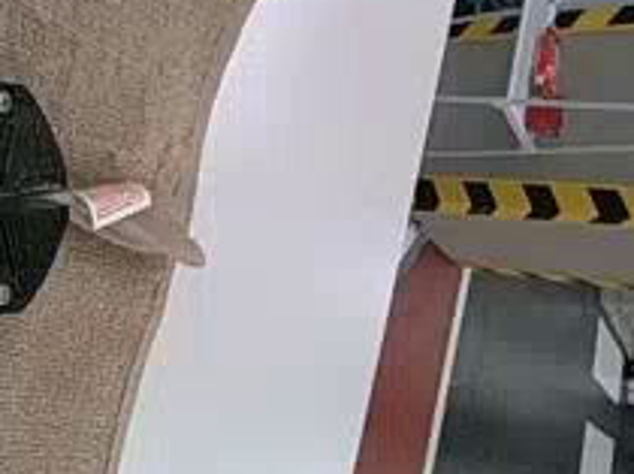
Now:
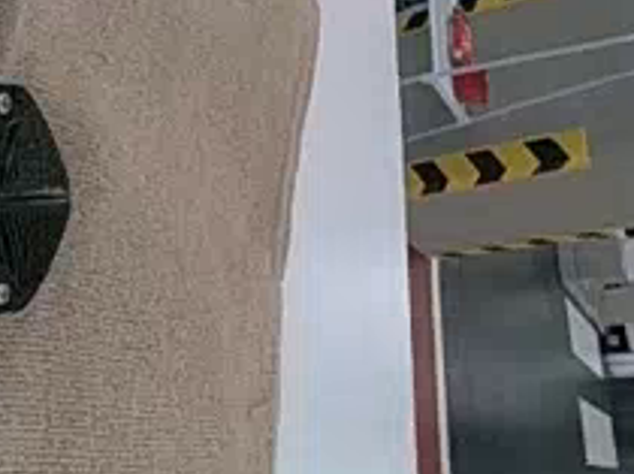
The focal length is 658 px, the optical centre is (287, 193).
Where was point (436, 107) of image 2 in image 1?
[502, 132]
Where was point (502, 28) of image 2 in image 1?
[598, 58]
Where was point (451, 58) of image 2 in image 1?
[531, 84]
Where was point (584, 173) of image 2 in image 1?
out of view
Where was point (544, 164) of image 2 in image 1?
[603, 216]
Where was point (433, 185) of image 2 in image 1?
[481, 208]
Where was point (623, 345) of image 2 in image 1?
out of view
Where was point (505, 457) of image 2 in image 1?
[493, 470]
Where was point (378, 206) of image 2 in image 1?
[323, 442]
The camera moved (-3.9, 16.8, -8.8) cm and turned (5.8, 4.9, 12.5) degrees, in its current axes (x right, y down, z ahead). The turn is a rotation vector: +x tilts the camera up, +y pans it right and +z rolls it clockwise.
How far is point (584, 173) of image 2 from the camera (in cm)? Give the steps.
Match in image 1: out of view, so can't triangulate
Depth by eye ≈ 208.0 cm
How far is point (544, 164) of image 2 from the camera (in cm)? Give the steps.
Match in image 1: (603, 216)
Lens distortion: small
Without the rotation = (603, 216) rotated by (-5.8, -4.9, -12.5) degrees = (542, 220)
Shift in y = 220 − 164 = 56 px
Pixels from centre = 220 − 193 = 27 px
Depth = (focal length × move down − pixels from centre × move ahead) ÷ shift = (658 × 16.8 − 27 × (-8.8)) ÷ 56 = (11054.4 − (-237.6)) ÷ 56 = 11292 ÷ 56 = 201.6 cm
